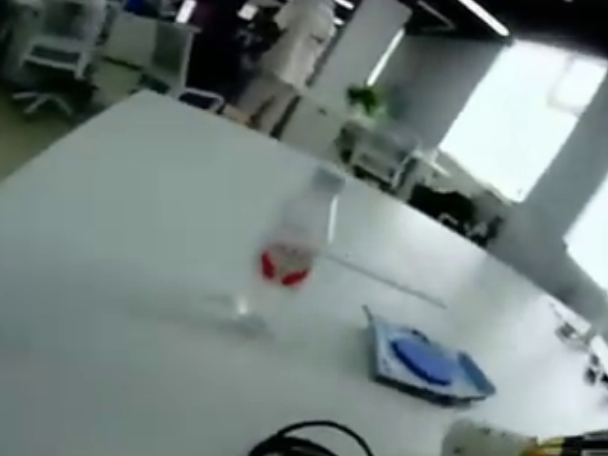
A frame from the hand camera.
Q: So how far is the surface at (453,81) from the surface at (603,378), in meters?
A: I'd say 4.69 m.
Q: From where the camera sits, does the surface at (334,241) lie nearer than the surface at (453,81)? True or false?
A: true
Q: Which one is closer to the lens, the surface at (603,378) or the surface at (117,96), in this image?
A: the surface at (603,378)
Q: Please determine how far apart the surface at (117,96) and the surface at (334,241) are. In meters, please.
A: Best guess: 3.18 m.
